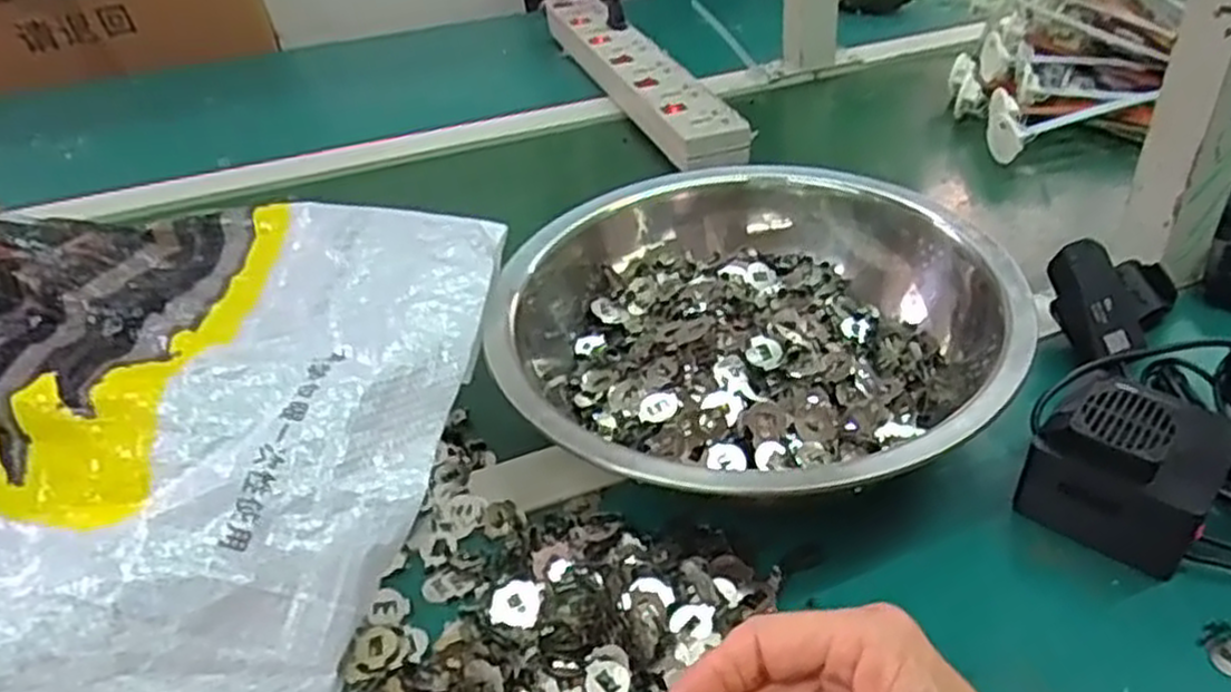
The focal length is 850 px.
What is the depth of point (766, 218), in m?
0.414
